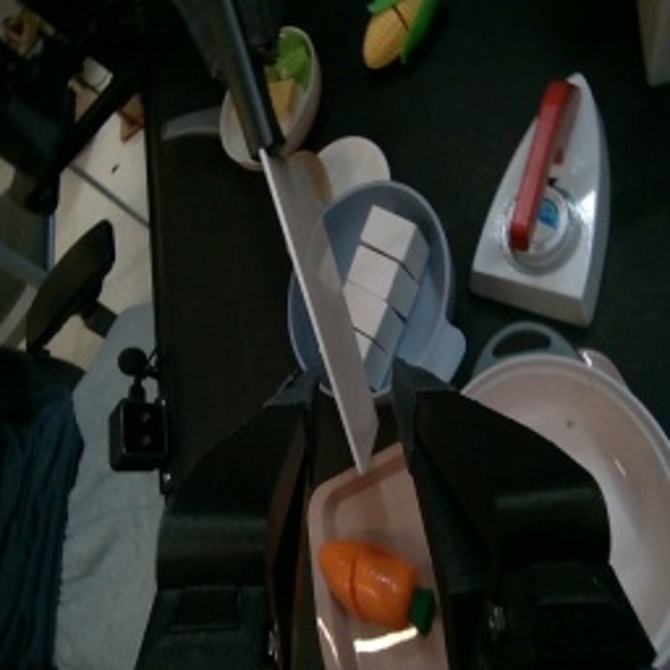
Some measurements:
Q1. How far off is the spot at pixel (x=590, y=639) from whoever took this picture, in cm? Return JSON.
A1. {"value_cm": 6.3}

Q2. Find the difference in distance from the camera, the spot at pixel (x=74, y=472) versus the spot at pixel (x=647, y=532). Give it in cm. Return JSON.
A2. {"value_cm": 36.6}

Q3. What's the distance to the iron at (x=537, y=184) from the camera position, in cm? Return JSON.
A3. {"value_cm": 21.1}

